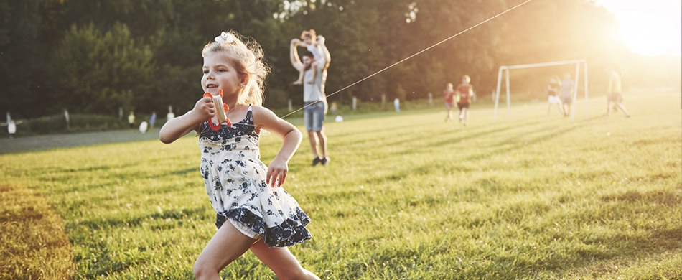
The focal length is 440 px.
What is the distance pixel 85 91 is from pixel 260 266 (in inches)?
1432

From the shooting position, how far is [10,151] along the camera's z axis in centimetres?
1631

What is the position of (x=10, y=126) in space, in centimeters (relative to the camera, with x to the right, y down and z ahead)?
(-1883, -76, 2478)

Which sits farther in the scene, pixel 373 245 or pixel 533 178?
pixel 533 178

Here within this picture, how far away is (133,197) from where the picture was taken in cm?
626

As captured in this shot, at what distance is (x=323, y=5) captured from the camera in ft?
145

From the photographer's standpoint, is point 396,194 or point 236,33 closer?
point 236,33

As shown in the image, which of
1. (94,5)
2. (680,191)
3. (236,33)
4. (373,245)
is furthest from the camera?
(94,5)

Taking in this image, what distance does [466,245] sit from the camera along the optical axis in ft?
11.5

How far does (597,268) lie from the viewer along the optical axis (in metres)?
3.04

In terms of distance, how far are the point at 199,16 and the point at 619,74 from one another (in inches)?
1435

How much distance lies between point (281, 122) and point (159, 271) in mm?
1787

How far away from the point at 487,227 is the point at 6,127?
33.0m

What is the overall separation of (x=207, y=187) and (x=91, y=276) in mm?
1780

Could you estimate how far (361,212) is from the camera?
4680 millimetres

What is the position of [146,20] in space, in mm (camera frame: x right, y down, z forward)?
(-17399, -10670, 38844)

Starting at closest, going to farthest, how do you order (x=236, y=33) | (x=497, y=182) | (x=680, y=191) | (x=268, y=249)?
1. (x=268, y=249)
2. (x=236, y=33)
3. (x=680, y=191)
4. (x=497, y=182)

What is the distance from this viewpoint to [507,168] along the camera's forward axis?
22.7 ft

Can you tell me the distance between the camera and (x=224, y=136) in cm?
228

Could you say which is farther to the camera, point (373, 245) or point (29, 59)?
point (29, 59)

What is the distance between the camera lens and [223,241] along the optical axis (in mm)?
2150

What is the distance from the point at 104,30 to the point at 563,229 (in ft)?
135

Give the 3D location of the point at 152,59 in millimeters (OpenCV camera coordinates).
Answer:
(-16673, -7082, 38500)
